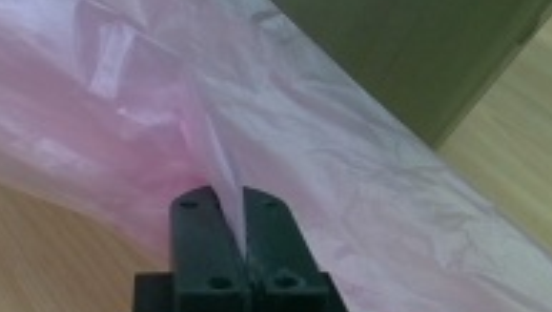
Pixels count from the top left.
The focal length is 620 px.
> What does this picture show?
It shows a black robot gripper pinching a crinkled sheet or bag of see-through pink plastic over a wood-look surface.
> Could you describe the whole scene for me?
A black two-fingered gripper is pinching a fold of thin, translucent pink plastic that stretches across most of the view. Beneath and around it is a light brown surface with a wood-like grain. A flat, olive-brown object with straight edges sits at the upper right, partly covered by the plastic.
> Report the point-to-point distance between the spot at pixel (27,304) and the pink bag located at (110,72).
about 85mm
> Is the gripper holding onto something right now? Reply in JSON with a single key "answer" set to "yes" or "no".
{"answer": "yes"}
